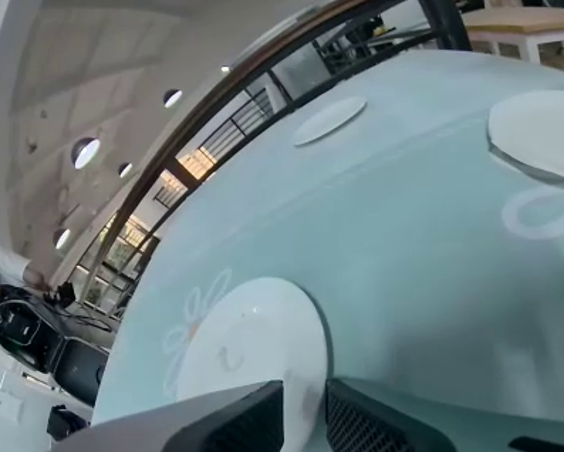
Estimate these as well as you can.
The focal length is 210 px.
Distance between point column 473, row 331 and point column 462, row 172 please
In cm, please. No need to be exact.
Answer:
Somewhere around 12cm.
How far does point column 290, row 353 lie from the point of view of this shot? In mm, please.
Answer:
The depth is 118mm.
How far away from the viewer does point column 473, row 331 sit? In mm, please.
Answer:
Estimated at 65mm.
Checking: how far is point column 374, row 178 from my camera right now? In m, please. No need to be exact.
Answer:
I'd say 0.19m.
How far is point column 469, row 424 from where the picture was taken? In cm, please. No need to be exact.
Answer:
Somewhere near 4cm.
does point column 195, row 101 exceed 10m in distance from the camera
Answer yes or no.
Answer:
no
